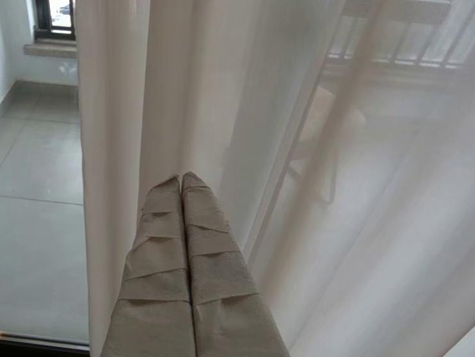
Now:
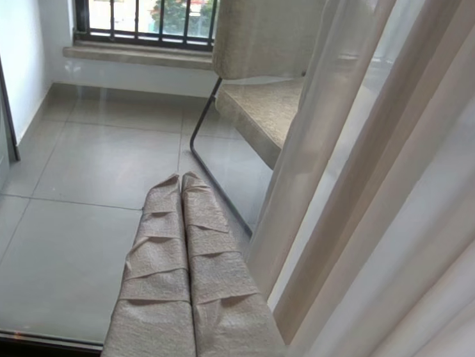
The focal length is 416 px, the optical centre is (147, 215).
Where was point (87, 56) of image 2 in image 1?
[49, 54]
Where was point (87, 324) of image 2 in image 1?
[27, 320]
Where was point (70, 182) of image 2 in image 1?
[25, 179]
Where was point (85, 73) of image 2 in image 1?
[48, 71]
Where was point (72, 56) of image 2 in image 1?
[34, 53]
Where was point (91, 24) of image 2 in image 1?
[53, 22]
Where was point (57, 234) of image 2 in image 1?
[7, 230]
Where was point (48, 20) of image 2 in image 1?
[8, 18]
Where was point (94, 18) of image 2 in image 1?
[54, 15]
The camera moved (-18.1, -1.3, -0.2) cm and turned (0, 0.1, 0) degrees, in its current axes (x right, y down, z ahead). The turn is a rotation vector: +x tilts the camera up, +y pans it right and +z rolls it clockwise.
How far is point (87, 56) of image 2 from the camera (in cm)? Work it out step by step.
In image 1: (49, 54)
Lens distortion: small
With the camera's turn undone = (49, 54) rotated by (0, -0.1, 0) degrees = (48, 54)
Parallax in x = 48 − 87 = -39 px
Pixels from centre = 48 − 147 = -99 px
Depth = (focal length × move right − pixels from centre × move ahead) / parallax = (416 × (-18.1) − (-99) × (-0.2)) / (-39) = (-7529.6 − 19.8) / (-39) = -7549.4 / (-39) = 193.6 cm
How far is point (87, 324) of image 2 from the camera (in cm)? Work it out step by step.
In image 1: (27, 320)
Lens distortion: small
With the camera's turn undone = (27, 320) rotated by (0, -0.1, 0) degrees = (26, 320)
Parallax in x = 26 − 87 = -61 px
Pixels from centre = 26 − 147 = -121 px
Depth = (focal length × move right − pixels from centre × move ahead) / parallax = (416 × (-18.1) − (-121) × (-0.2)) / (-61) = (-7529.6 − 24.2) / (-61) = -7553.8 / (-61) = 123.8 cm
